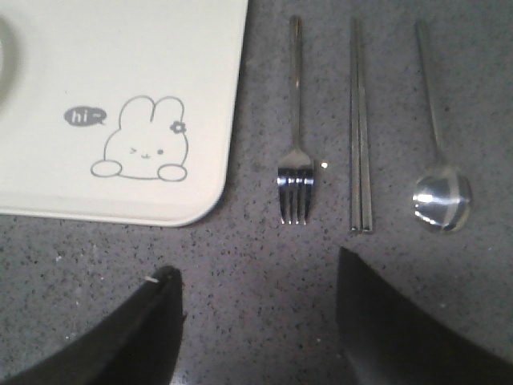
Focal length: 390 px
Input: Pushing the white plate at <118, 88> from its left side in the image, would it travel toward the middle or the edge of the photo?
Output: the middle
Input: For a grab at the centre of this view, which way should the robot correct to get the white plate at <118, 88>, left or right?
Output: left
